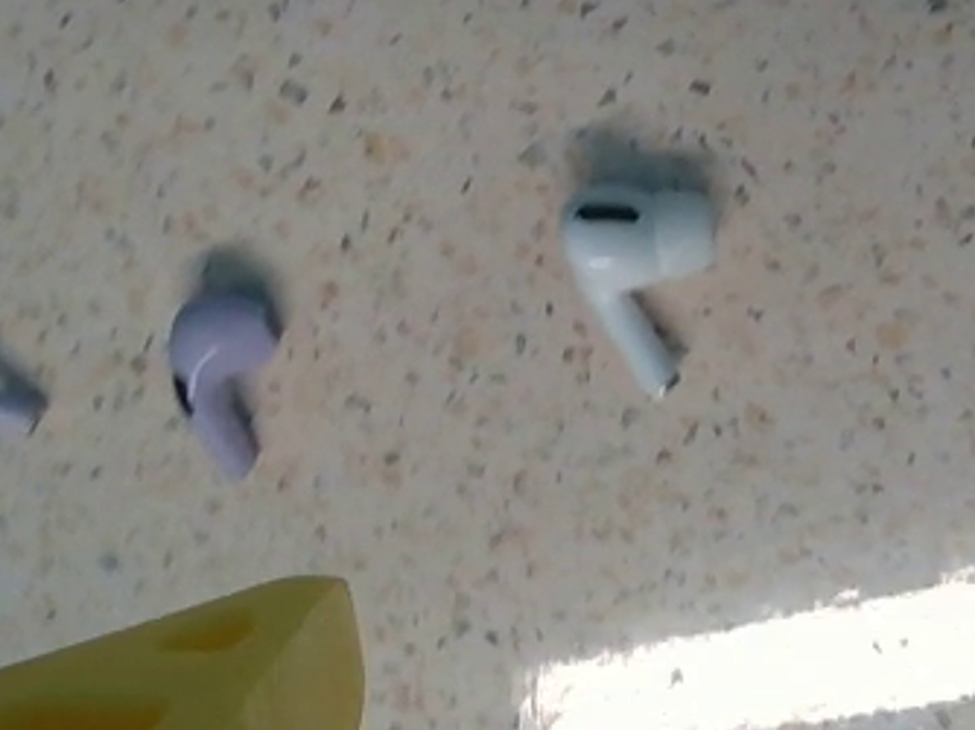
> Left/right offset of the white earbud at (634, 240) with respect to the end effector? (Unit: cm) Reply in plain English.
The lateral shift required before the jaws line up with the white earbud at (634, 240) is 0.5 cm left.
> Would the white earbud at (634, 240) remain out ahead of the end effector after it moves 3 cm forward?
Yes.
